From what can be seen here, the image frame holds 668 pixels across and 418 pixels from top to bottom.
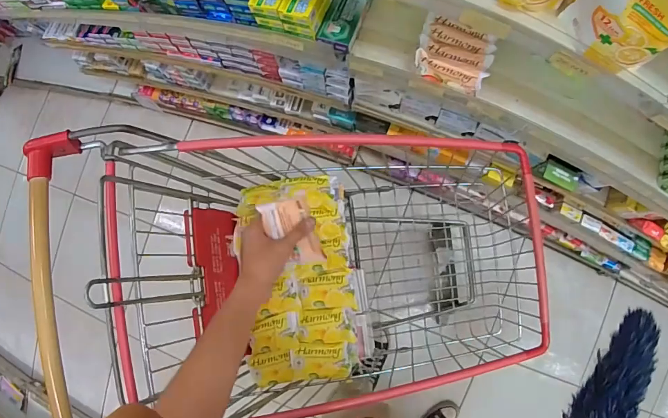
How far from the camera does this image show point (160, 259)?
121.2 cm

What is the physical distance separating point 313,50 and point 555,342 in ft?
3.759

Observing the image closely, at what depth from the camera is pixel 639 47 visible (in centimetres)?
31.1

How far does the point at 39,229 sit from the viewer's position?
424mm

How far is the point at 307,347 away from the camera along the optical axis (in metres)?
0.654

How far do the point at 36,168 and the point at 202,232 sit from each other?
27.8cm

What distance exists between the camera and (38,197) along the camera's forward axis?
1.402 feet

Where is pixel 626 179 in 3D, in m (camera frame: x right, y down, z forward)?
(0.435, -0.065, 0.531)

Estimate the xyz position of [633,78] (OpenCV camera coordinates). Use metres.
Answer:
(0.316, -0.157, 0.359)

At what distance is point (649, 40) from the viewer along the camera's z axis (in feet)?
0.965

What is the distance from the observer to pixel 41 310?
40.1 cm

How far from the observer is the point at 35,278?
15.98 inches

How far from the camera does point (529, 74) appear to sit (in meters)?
0.590

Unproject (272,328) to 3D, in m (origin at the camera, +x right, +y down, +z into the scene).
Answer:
(-0.100, 0.191, 0.668)

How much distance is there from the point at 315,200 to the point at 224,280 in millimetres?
192
